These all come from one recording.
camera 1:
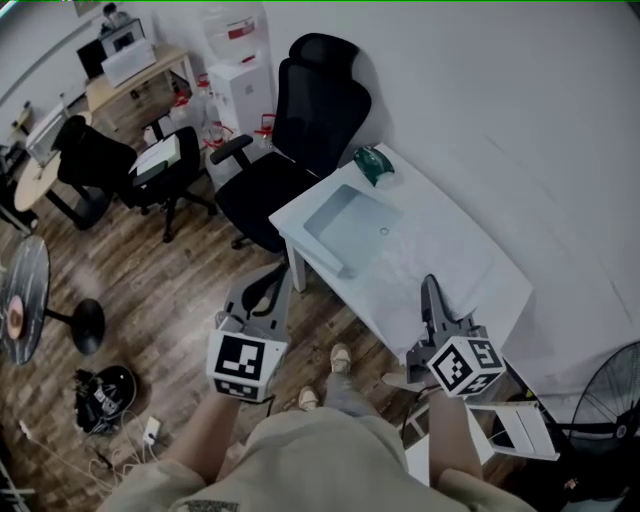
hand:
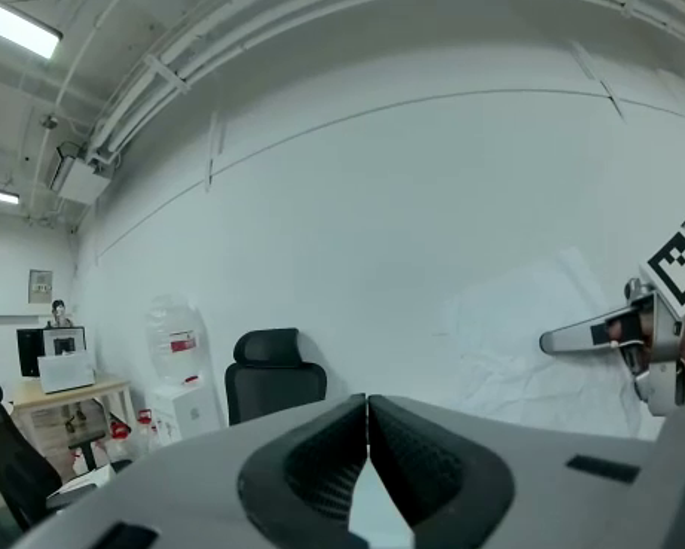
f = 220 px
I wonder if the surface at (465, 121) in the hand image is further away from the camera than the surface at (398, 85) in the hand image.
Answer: No.
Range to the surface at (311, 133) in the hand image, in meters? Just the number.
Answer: 1.097
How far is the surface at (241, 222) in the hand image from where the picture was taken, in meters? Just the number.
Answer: 1.211
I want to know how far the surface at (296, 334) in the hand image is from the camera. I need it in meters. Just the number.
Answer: 0.949
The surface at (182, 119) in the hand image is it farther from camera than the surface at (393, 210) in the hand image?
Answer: Yes.
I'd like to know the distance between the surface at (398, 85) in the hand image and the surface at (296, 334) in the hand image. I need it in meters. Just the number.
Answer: 1.321
